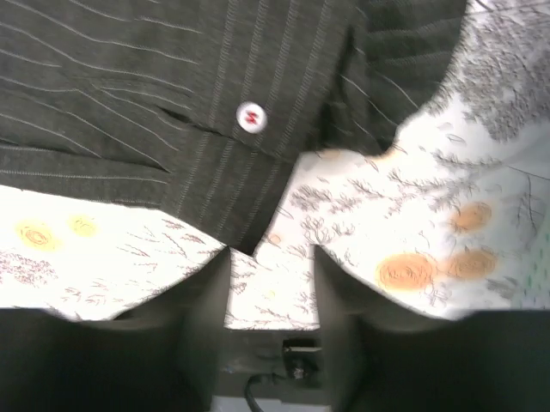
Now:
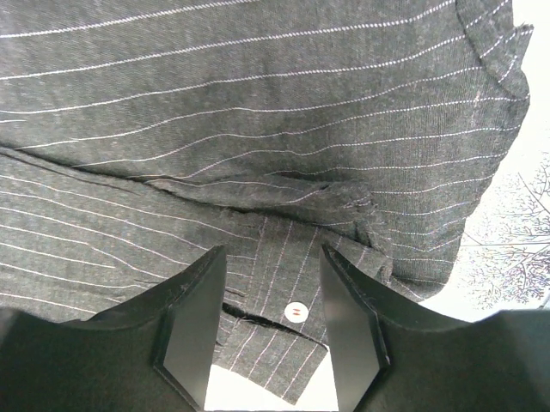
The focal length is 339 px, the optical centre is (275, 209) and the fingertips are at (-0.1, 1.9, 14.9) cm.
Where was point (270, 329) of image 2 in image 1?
[224, 138]
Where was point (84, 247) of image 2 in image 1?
[23, 37]
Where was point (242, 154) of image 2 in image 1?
out of view
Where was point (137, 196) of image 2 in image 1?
out of view
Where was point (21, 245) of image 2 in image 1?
out of view
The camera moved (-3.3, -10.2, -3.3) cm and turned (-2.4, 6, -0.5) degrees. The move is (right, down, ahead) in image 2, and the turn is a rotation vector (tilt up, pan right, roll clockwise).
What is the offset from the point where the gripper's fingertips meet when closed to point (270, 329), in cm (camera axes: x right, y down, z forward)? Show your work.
Same point in image 1: (224, 138)
Lens distortion: small
With the camera's turn undone = (224, 138) rotated by (2.4, -6, 0.5) degrees = (187, 121)
Shift in y = 121 - 329 = -208 px
Pixels from centre = 121 - 209 = -88 px
Depth = (focal length * move down - pixels from centre * move ahead) / shift = (339 * (-10.2) - (-88) * (-3.3)) / (-208) = (-3457.8 - 290.4) / (-208) = -3748.2 / (-208) = 18.0 cm
Right of the camera = (x - centre x) * depth / focal length = (270 - 275) * 18.0 / 339 = -0.3 cm
Down from the camera = (y - centre y) * depth / focal length = (329 - 209) * 18.0 / 339 = 6.4 cm
From the fingertips = (right, down, depth) - fingertips = (-0.3, 6.4, 18.0) - (-0.1, 1.9, 14.9) = (-0.2, 4.5, 3.1) cm
Between the fingers? no
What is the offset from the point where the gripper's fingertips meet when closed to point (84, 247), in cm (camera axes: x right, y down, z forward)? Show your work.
Same point in image 1: (23, 37)
Lens distortion: small
With the camera's turn undone = (23, 37) rotated by (2.4, -6, 0.5) degrees = (-42, -1)
Shift in y = -1 - 247 = -248 px
Pixels from centre = -1 - 209 = -210 px
Depth = (focal length * move down - pixels from centre * move ahead) / shift = (339 * (-10.2) - (-210) * (-3.3)) / (-248) = (-3457.8 - 693) / (-248) = -4150.8 / (-248) = 16.7 cm
Right of the camera = (x - centre x) * depth / focal length = (84 - 275) * 16.7 / 339 = -9.4 cm
Down from the camera = (y - centre y) * depth / focal length = (247 - 209) * 16.7 / 339 = 1.9 cm
From the fingertips = (right, down, depth) - fingertips = (-9.4, 1.9, 16.7) - (-0.1, 1.9, 14.9) = (-9.3, 0.0, 1.8) cm
Between the fingers? no
